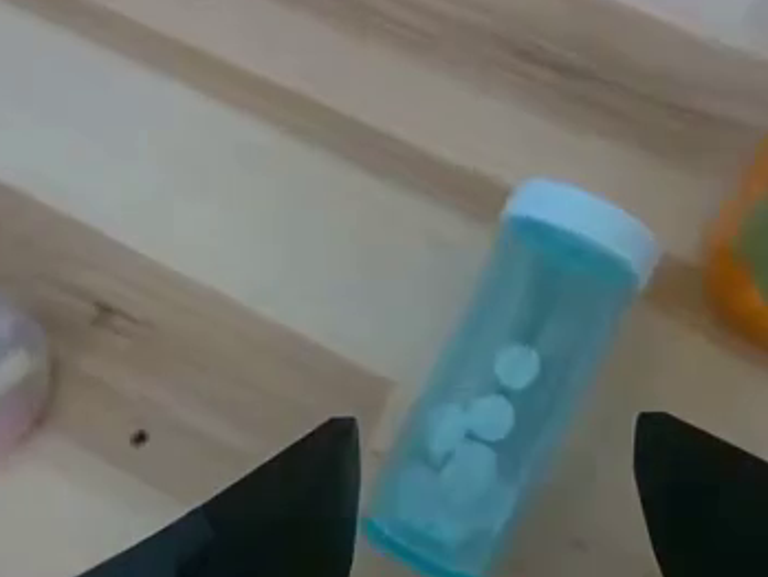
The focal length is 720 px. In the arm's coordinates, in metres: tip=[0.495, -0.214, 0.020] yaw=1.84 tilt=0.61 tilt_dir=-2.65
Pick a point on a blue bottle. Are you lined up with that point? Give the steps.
Blue bottle: pixel (491, 419)
Going straight down, the gripper lands at: (495, 449)
Offset right in the picture: about -0.001 m
Offset up in the picture: about 0.004 m
Picture right, in the arm's axes = (cos(yaw), sin(yaw)) = (cos(1.84), sin(1.84)) = (-0.266, 0.964)
Picture up, in the arm's axes = (-sin(yaw), cos(yaw)) = (-0.964, -0.266)
Move = offset right * picture right + offset up * picture up = -0.001 * (-0.266, 0.964) + 0.004 * (-0.964, -0.266) = (-0.004, -0.002) m
Target = tip + move = (0.495, -0.214) + (-0.004, -0.002) = (0.491, -0.216) m
Length of the move = sqrt((-0.004)^2 + (-0.002)^2) = 0.004 m
Lined up (within 0.02 m)? 0.004 < 0.02, so yes
